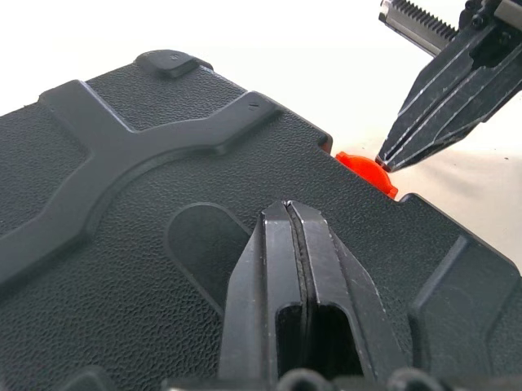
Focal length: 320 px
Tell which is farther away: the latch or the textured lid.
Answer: The latch lies farther out.
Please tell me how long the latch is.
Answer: My estimate is 2.7 cm.
